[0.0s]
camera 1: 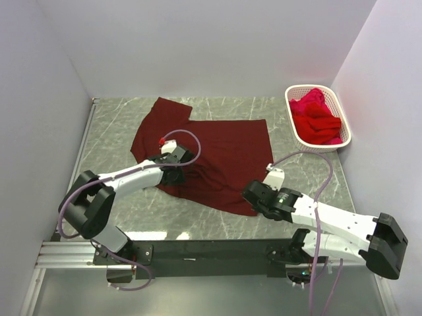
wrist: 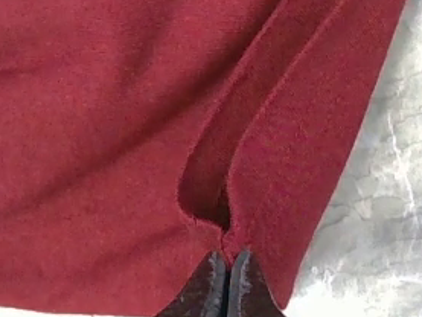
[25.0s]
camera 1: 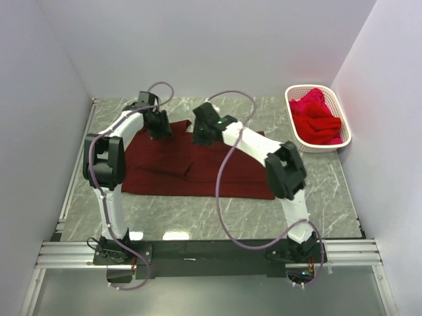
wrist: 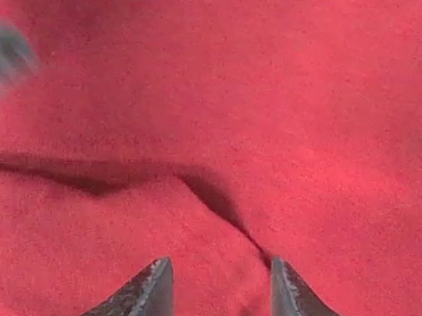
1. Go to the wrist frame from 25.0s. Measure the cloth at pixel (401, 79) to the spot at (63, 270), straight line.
~20.7 cm.
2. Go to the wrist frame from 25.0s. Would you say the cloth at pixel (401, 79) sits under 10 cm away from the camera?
No.
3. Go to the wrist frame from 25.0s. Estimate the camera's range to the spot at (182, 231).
~25.5 cm.
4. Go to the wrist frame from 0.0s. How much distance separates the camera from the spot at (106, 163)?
~20.4 cm.
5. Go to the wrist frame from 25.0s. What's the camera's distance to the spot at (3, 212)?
~30.7 cm.
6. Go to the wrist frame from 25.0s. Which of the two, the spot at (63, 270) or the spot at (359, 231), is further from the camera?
The spot at (63, 270).
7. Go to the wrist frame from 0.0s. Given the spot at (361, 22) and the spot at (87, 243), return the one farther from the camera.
The spot at (87, 243).
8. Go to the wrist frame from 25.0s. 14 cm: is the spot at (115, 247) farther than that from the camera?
Yes.
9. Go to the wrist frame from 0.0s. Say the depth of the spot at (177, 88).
~19.2 cm.
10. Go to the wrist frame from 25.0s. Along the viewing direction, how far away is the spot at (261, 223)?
~23.5 cm.
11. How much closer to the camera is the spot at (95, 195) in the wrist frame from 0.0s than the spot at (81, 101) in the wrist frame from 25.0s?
5.8 cm.
